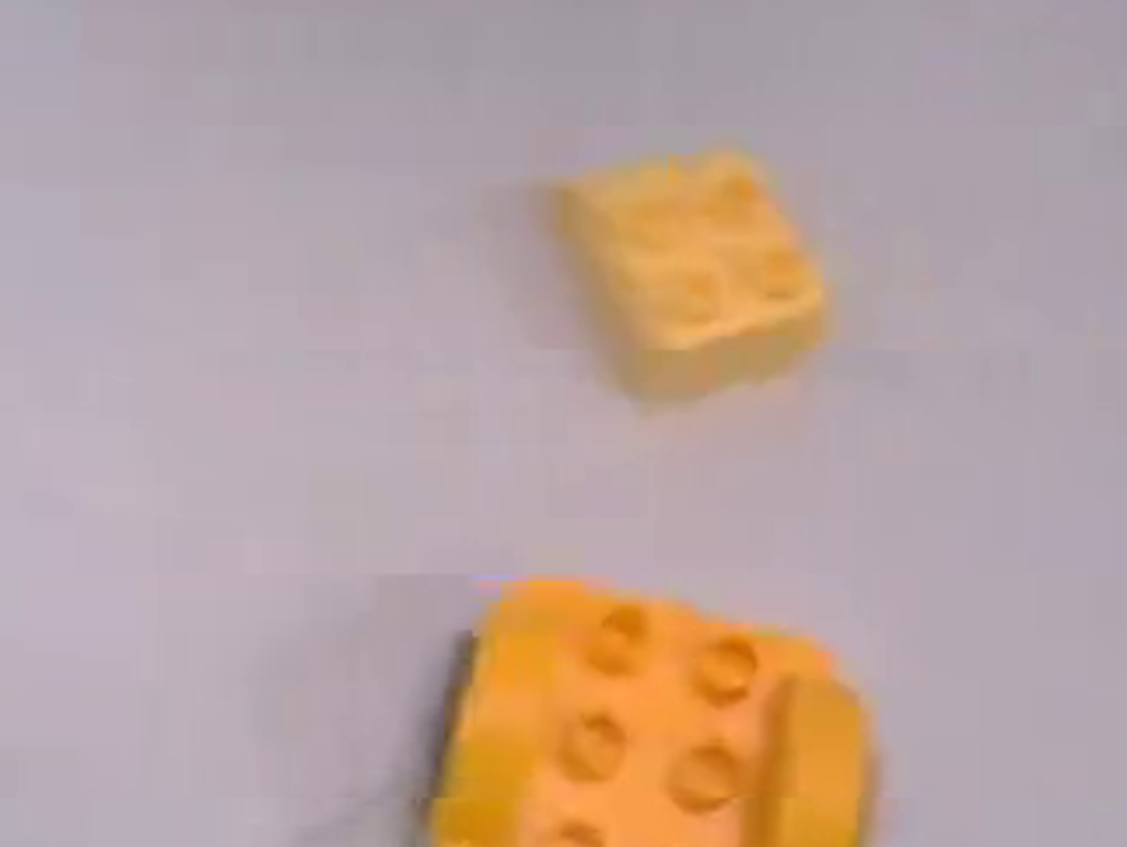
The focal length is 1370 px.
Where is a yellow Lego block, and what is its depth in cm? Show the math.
Position in the image: (712, 288)
Edges: (655, 161), (744, 378)
Size in the image = sqrt((744 - 655)^2 + (378 - 161)^2) = 235 px
Actual size ≈ 4.2 cm
Depth = focal length * actual size / size in the image = 1370 * 4.2 / 235 = 24.5 cm
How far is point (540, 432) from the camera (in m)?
0.24
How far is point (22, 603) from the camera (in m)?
0.21
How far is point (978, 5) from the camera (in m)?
0.31
